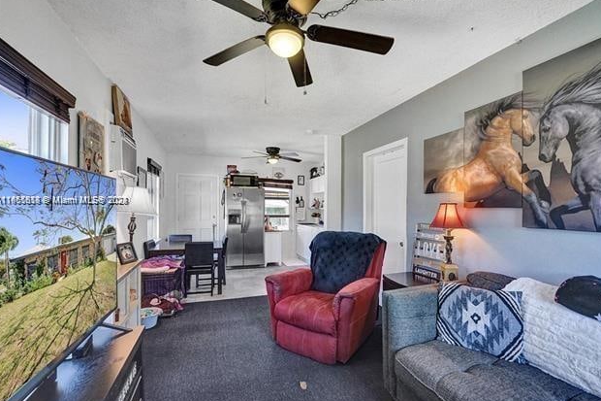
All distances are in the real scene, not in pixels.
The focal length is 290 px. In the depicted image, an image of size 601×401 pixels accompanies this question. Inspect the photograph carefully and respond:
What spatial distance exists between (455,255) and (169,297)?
122 inches

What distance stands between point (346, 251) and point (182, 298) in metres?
2.43

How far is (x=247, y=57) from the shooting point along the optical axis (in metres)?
2.26

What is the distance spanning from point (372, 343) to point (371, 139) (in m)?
2.50

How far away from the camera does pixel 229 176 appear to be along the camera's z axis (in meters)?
6.11

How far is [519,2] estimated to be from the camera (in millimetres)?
1637

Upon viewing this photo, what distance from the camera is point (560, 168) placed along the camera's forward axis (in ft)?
5.75

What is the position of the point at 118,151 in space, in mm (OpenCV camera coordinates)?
(-1676, -447, 2657)

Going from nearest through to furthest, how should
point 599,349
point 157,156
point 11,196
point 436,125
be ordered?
point 11,196
point 599,349
point 436,125
point 157,156

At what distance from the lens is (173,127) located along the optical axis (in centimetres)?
422

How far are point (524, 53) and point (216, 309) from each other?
3.84 metres

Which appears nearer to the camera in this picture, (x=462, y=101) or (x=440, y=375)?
(x=440, y=375)

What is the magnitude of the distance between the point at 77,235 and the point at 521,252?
8.61 feet

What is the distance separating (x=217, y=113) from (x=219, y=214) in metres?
3.44

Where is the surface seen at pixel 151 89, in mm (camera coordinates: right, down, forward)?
(-1476, -1097, 2857)

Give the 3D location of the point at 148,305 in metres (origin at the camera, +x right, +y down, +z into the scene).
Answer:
(-1.71, 1.18, 3.25)

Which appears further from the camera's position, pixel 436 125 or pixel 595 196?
pixel 436 125

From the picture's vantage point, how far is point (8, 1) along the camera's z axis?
4.50ft

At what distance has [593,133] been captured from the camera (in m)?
1.60

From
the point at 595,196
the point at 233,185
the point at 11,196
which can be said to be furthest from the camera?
the point at 233,185

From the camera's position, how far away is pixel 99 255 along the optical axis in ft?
4.63

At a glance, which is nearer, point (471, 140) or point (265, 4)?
point (265, 4)

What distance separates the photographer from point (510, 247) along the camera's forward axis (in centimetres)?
207
